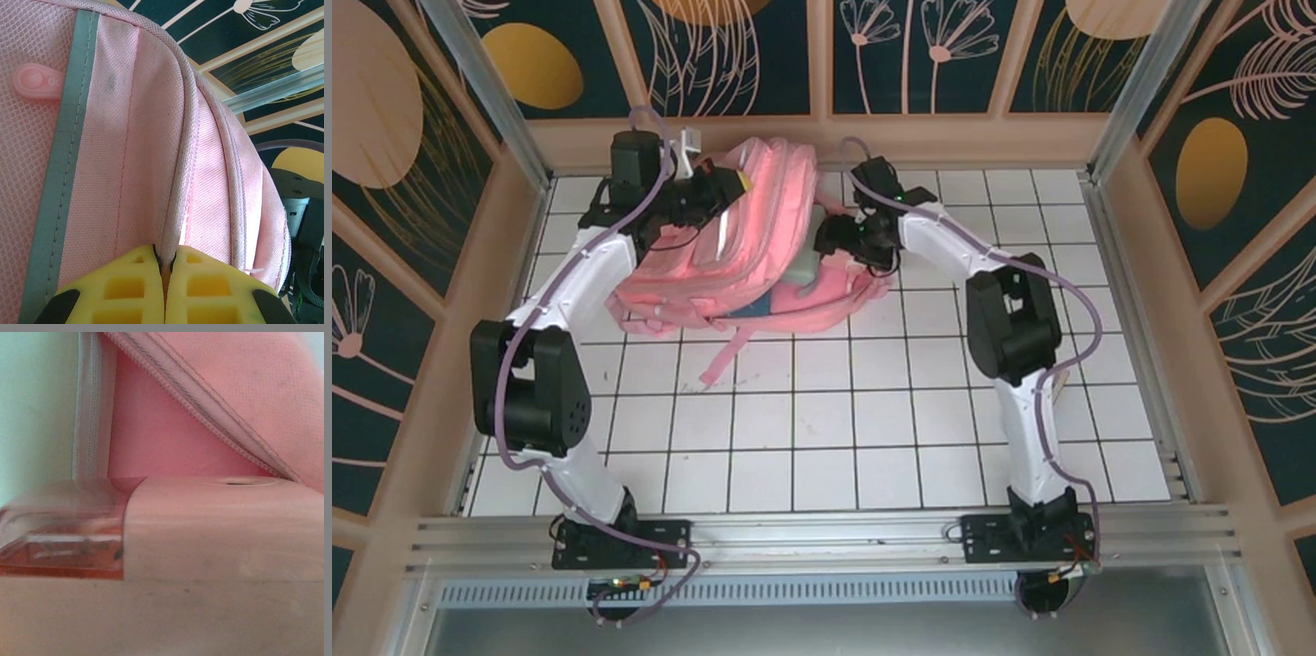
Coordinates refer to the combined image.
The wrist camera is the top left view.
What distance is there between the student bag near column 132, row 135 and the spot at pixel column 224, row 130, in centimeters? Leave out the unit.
4.6
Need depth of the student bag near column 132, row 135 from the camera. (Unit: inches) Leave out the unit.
4.9
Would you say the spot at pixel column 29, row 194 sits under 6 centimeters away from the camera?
No.
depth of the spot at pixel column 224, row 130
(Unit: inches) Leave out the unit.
5.2
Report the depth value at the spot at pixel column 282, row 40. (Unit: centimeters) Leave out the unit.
54.4
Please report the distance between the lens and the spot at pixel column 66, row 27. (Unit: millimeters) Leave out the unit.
127
